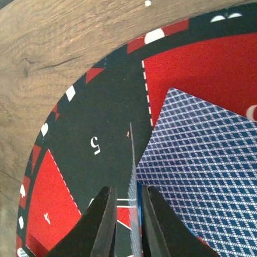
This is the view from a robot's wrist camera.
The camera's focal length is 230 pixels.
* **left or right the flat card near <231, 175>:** Right
